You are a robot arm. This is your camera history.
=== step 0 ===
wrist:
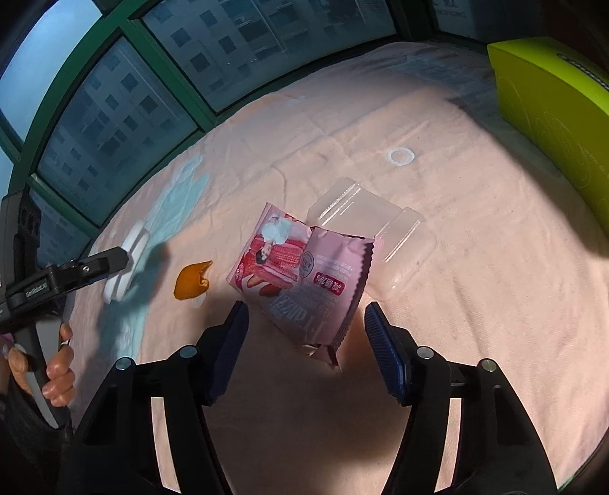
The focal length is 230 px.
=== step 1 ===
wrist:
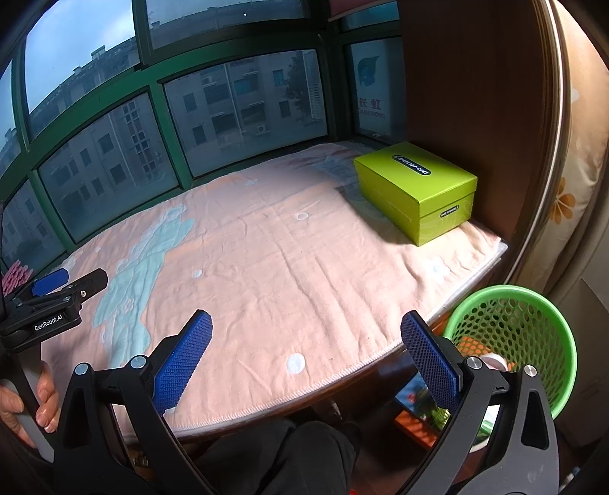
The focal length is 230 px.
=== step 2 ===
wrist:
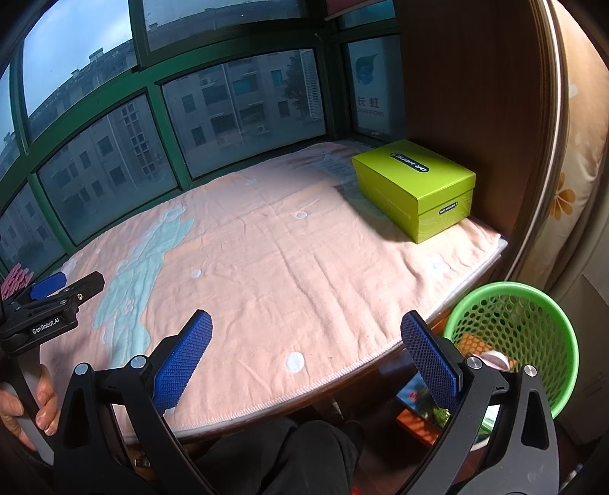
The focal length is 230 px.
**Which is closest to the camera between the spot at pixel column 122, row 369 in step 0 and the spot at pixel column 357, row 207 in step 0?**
spot at pixel column 122, row 369 in step 0

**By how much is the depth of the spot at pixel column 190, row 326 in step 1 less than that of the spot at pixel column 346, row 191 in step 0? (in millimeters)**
67

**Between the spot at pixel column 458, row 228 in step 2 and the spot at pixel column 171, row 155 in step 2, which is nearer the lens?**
spot at pixel column 458, row 228 in step 2

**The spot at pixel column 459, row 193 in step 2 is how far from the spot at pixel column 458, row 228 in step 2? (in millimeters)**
70

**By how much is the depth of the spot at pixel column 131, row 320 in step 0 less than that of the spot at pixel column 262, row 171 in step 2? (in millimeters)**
456

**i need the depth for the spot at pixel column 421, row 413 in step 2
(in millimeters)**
357

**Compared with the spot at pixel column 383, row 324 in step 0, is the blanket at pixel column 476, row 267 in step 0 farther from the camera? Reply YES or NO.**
YES

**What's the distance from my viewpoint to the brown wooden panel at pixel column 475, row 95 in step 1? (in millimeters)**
246

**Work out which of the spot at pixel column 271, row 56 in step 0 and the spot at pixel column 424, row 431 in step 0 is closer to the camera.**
spot at pixel column 424, row 431 in step 0

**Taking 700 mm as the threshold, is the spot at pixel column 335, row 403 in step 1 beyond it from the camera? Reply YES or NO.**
NO

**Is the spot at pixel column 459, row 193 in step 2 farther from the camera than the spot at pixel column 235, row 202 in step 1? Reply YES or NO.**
NO

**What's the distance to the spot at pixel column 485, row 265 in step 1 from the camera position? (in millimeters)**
288

